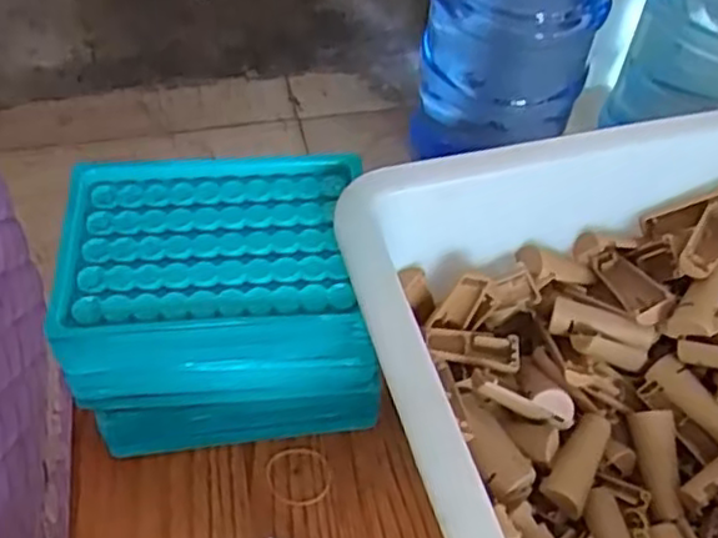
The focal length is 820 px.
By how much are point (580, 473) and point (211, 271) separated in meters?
0.182

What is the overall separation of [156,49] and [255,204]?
3.635 ft

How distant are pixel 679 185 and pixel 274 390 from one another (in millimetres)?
223

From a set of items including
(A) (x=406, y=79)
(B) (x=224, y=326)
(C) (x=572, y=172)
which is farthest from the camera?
(A) (x=406, y=79)

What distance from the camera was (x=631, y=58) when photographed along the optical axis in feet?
3.807

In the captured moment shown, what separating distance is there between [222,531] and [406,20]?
114.1 centimetres

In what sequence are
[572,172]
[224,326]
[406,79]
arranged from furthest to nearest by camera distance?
[406,79], [572,172], [224,326]

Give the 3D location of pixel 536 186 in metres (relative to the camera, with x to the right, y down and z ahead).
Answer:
(0.083, -0.039, 0.383)

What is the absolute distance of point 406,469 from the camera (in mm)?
411

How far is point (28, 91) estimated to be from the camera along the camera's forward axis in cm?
130.9

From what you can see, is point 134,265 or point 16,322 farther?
point 16,322

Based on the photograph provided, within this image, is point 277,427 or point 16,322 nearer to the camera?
point 277,427

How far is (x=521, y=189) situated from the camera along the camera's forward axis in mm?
381

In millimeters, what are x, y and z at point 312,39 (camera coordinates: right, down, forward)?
(-76, -376, 1340)

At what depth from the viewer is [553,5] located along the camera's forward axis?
3.231 ft

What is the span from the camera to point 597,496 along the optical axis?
0.370 m

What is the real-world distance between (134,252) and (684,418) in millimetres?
265

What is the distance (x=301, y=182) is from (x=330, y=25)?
42.98 inches

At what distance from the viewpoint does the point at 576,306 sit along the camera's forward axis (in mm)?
401

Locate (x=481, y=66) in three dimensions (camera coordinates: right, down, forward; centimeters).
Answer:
(16.9, -27.9, 112.5)

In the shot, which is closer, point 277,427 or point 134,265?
point 134,265

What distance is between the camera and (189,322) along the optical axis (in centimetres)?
33.2

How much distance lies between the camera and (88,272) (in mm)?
347
